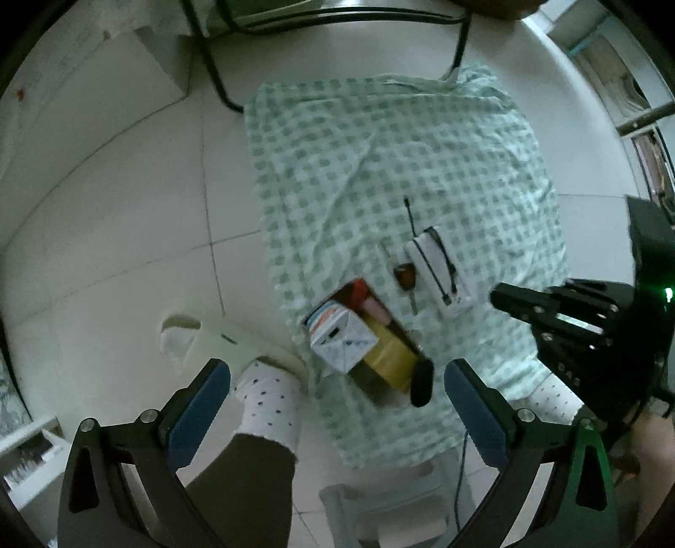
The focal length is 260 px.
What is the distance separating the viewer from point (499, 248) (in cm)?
38.8

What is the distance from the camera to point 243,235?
1.240 feet

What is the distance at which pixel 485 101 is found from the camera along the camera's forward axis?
356 millimetres

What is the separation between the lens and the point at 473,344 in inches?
15.59

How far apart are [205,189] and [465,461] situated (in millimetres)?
728

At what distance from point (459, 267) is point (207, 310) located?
404mm

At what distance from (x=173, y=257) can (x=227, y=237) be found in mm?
107

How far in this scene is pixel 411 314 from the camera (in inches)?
15.21

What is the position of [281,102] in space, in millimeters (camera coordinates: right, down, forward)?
(-94, -308, 350)

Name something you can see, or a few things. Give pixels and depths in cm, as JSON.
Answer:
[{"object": "green checked cloth", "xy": [421, 160], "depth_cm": 37.6}, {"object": "cream slipper", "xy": [202, 341], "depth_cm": 26.9}, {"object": "yellow roll", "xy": [390, 351], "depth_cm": 28.2}, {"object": "white stool", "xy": [392, 501], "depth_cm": 33.1}, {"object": "thin black pen", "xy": [410, 217], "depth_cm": 37.0}, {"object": "brown open box", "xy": [371, 337], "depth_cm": 22.6}]

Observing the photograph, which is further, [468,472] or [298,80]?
[468,472]

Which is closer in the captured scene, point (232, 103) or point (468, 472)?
point (232, 103)

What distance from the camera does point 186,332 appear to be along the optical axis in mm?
265

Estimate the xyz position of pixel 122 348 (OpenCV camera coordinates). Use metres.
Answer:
(-0.427, 0.125, 0.373)

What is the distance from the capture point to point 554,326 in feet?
0.410

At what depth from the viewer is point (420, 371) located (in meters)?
0.276

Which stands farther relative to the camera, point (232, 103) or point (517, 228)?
point (517, 228)

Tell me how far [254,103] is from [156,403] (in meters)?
0.581
